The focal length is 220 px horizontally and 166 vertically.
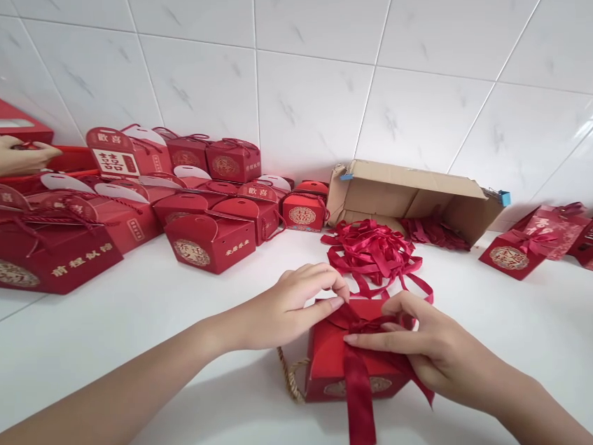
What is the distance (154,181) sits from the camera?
0.536 m

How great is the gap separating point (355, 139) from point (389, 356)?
555 mm

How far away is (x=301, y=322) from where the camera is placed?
0.611ft

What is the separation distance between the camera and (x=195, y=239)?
0.360m

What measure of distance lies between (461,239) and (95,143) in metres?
0.821

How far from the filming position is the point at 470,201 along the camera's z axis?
1.534ft

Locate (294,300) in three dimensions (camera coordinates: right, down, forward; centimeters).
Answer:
(0.0, 8.9, 19.8)

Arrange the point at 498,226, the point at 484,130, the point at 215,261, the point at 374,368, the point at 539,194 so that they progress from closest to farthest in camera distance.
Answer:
1. the point at 374,368
2. the point at 215,261
3. the point at 484,130
4. the point at 539,194
5. the point at 498,226

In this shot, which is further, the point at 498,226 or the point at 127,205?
the point at 498,226

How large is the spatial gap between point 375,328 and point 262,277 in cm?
22.7

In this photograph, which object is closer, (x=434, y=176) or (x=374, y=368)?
(x=374, y=368)

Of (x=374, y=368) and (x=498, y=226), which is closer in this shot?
(x=374, y=368)

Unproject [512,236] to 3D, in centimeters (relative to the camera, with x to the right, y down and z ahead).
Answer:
(46.0, 4.2, 39.0)

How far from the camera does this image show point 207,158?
0.580 meters

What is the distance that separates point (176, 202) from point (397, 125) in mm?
519

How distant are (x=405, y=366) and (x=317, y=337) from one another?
0.080m

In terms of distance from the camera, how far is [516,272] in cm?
38.5

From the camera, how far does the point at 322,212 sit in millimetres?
499

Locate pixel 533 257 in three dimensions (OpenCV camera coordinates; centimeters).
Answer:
(45.6, 9.2, 34.7)

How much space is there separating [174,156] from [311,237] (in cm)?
42.0

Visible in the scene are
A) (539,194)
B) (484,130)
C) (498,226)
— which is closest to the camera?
(484,130)

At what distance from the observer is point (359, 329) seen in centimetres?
20.3

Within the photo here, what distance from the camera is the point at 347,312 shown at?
217 millimetres
